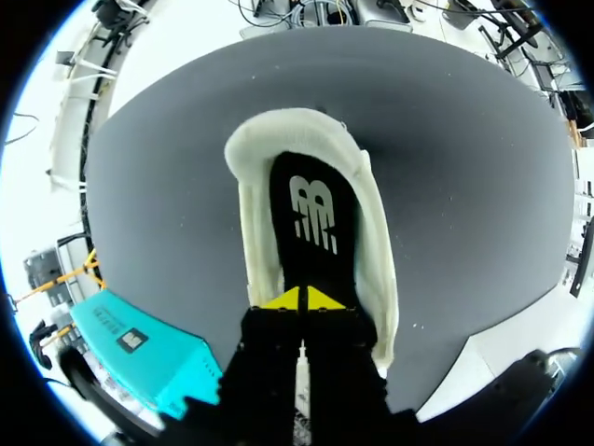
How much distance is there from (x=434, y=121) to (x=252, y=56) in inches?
8.02

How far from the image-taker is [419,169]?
0.15m

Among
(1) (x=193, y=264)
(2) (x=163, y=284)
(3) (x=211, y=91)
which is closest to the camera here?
(3) (x=211, y=91)

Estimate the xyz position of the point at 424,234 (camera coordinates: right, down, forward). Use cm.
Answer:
(12.3, 1.2, 16.1)

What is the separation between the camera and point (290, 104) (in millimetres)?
161

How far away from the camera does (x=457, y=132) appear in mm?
133

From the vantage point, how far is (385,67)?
13.5cm

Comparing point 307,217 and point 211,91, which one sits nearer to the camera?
point 307,217

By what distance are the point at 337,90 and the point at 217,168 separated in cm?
14.1

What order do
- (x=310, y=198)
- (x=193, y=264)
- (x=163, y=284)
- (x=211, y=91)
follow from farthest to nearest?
(x=163, y=284) > (x=193, y=264) > (x=211, y=91) > (x=310, y=198)

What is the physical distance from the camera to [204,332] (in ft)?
0.80

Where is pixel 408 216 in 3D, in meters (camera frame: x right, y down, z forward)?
(0.104, -0.005, 0.162)

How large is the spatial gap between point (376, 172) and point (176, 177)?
217mm

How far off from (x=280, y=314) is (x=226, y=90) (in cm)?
21.6

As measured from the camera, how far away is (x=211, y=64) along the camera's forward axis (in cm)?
16.4

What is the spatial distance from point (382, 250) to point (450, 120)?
0.17 meters

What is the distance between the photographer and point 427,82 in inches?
5.06

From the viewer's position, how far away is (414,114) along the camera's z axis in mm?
141

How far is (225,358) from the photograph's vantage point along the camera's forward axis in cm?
25.0

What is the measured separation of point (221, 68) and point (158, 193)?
0.572ft

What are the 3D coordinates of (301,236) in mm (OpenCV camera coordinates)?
(3, 10, 140)

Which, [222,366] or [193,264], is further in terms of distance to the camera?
[222,366]

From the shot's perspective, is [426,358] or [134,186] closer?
[426,358]
